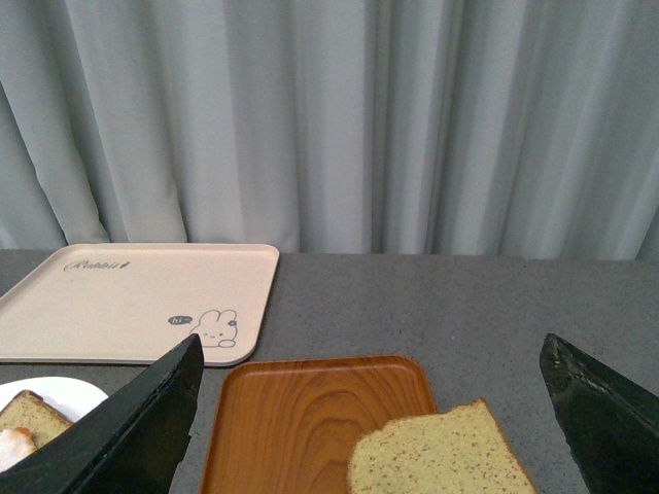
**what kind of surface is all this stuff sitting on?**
it's all on a dark grey tabletop.

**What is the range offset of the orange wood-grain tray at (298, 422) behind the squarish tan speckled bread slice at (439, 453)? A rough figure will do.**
6 cm

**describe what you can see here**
a gripper's dark jaws reach over a table holding a brown wood-grain tray with a slice of bread on it, a pale pink bunny board, and a white plate with some food, with a curtain behind.

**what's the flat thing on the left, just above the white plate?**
it's a pale pink board or tray with a little bunny drawing on it.

